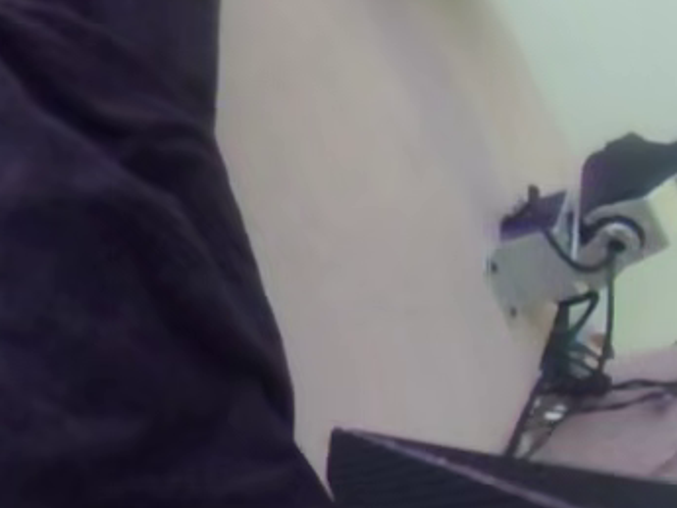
how far is it the wrinkled shirt near (0,240) to the point at (311,46)
Answer in m. Digits only. -> 0.275
From this vantage point, how far off is the wrinkled shirt near (0,240)? Answer in m. Digits only. -> 0.164
How far is the point at (157,138) away from the point at (112,283)? Answer in m. Digits only. -> 0.047
Range to the point at (112,283)? Answer in m. Digits only. -> 0.186
